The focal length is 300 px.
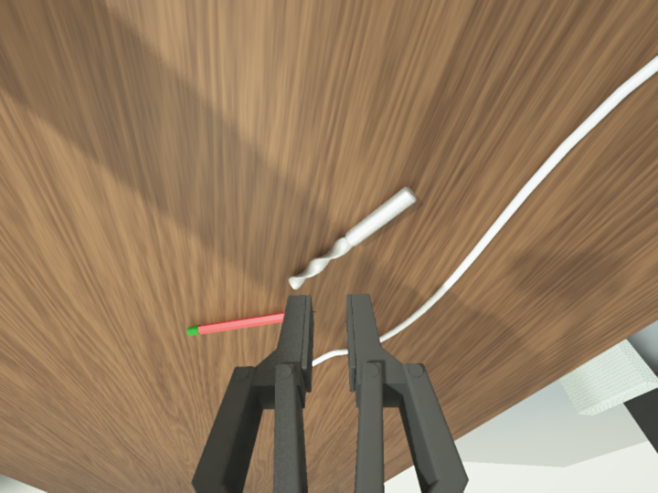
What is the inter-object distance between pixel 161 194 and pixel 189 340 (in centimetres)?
19.1

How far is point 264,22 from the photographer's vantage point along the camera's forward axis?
0.135m

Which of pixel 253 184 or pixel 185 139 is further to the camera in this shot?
pixel 253 184

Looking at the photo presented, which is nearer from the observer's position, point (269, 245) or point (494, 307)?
point (269, 245)

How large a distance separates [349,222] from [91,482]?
1.169 metres

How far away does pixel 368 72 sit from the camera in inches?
5.87

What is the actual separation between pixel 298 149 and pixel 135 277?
0.607 feet

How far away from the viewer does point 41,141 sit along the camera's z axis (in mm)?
173

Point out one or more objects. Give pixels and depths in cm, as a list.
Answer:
- pencil (236,323): 28.9 cm

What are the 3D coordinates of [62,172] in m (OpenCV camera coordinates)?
(-0.166, -0.047, 0.187)

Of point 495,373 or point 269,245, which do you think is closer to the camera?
point 269,245

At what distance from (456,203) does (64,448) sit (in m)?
0.875

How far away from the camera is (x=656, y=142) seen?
0.173 meters

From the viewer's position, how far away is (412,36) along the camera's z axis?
0.456 ft

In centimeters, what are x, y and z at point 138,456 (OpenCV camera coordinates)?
(-41.7, 45.9, 65.3)

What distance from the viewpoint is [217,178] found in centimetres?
18.9

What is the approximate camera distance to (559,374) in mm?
379

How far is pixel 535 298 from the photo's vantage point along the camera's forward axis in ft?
0.893
